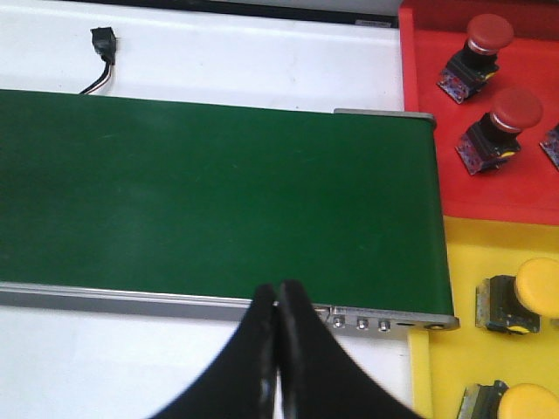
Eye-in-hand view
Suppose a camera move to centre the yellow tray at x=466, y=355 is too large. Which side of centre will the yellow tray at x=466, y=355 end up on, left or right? left
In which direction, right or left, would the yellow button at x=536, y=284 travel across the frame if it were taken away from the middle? right
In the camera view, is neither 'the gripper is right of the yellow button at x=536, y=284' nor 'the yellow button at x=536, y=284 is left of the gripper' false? no
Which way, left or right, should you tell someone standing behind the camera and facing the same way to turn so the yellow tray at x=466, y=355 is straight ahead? right
